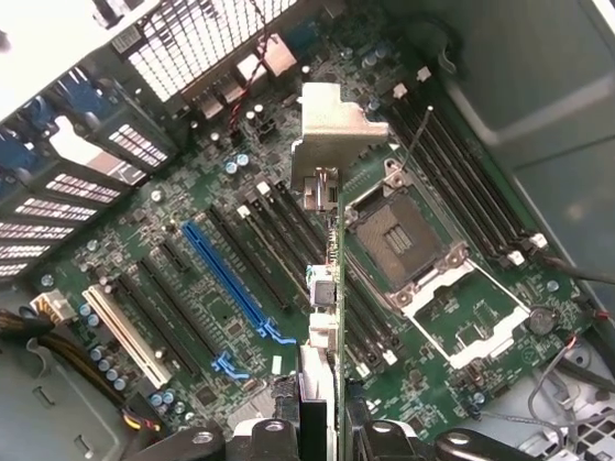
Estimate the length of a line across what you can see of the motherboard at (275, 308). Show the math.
True span: about 30.5 cm
Opposite edges: (153, 406), (480, 147)
Span in the image = sqrt((480 - 153)^2 + (406 - 147)^2) = 417 px
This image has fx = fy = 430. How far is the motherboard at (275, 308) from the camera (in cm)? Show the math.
Distance = focal length * true span / span in the image = 430 * 30.5 / 417 = 31.5 cm
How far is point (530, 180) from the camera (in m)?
0.298
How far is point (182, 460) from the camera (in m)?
0.094
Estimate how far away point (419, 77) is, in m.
0.297
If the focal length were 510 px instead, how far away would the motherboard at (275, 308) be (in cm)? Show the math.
Distance = focal length * true span / span in the image = 510 * 30.5 / 417 = 37.3 cm
